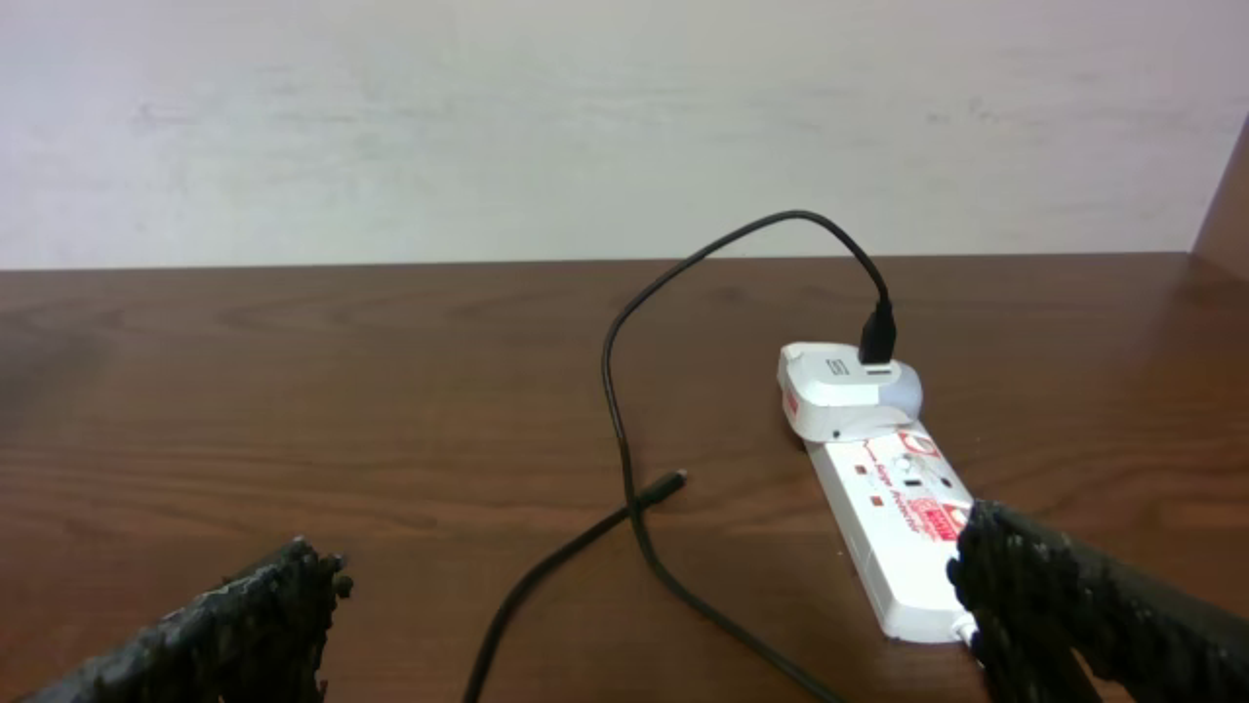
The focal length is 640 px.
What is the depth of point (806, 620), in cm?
27.4
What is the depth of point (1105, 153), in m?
0.555
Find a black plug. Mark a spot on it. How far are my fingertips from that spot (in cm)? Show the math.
Where the fingertips would meet: pixel (617, 581), depth ≈ 9.5 cm
Black plug: pixel (879, 340), depth ≈ 33.9 cm
Ahead = object depth − fingertip depth = 33.9 − 9.5 = 24.4 cm
Right of the fingertips ≈ 14.0 cm
Down from the fingertips ≈ -3.9 cm
Total distance = √(ahead² + right² + down²) = √(24.4² + 14.0² + (-3.9)²) = 28.4 cm
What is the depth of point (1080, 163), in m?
0.560
